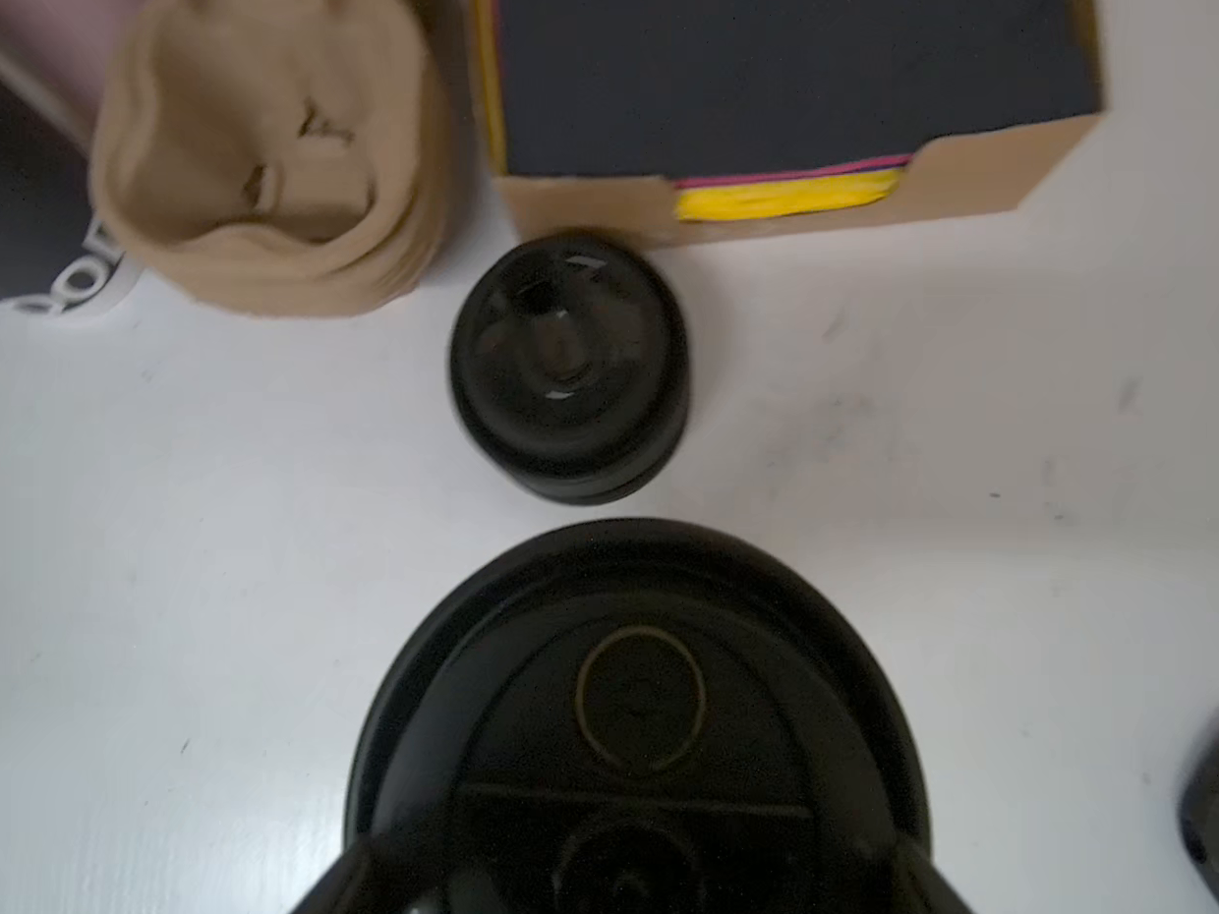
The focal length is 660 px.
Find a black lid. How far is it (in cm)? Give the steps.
Pixel: (572, 335)
Edges: (493, 459), (658, 276)
Size in pixels = √((658 - 493)² + (459 - 276)²) = 246 px
Physical size ≈ 8.4 cm
Depth = focal length × physical size / size in pixels = 660 × 8.4 / 246 = 22.5 cm
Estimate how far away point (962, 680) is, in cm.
25.8
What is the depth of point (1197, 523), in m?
0.261
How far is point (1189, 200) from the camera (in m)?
0.277
